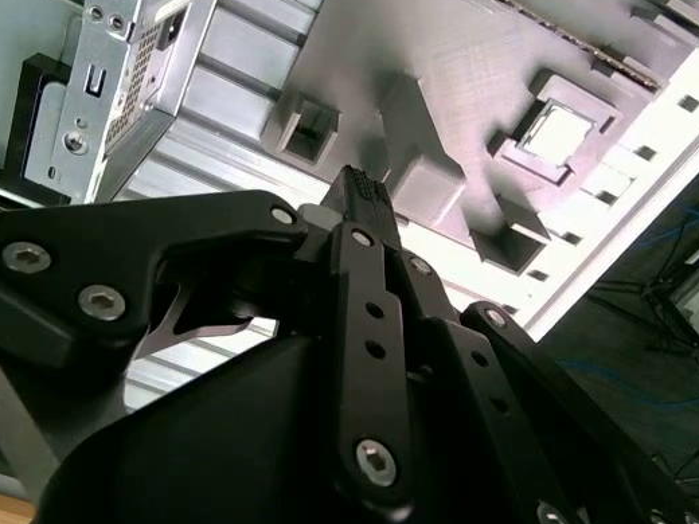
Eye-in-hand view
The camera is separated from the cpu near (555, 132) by 14 inches.
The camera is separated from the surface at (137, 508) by 2 inches.
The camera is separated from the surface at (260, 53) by 13 inches.
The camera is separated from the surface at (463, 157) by 15 inches.
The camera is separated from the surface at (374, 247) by 5 inches.
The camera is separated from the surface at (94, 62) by 7 inches.
